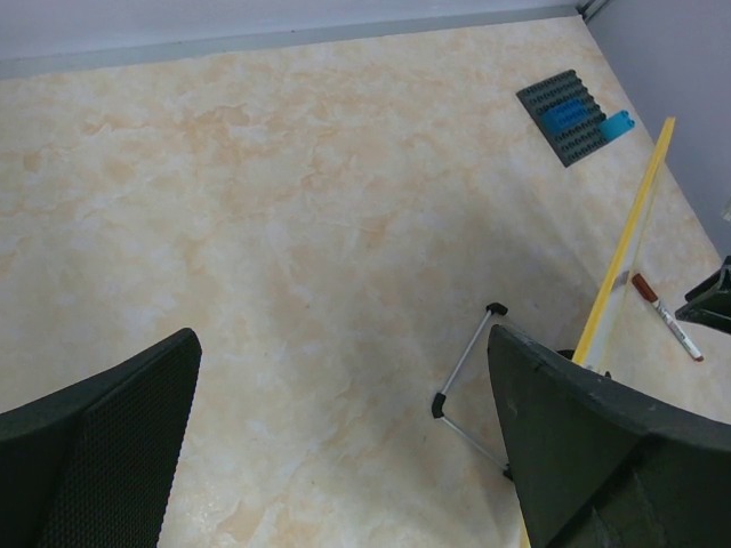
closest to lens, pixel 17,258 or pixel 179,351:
pixel 179,351
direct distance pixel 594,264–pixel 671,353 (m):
0.156
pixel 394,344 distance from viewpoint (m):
0.519
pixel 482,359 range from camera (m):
0.555
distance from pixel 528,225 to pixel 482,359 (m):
0.196
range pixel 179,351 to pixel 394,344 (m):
0.404
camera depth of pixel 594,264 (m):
0.667
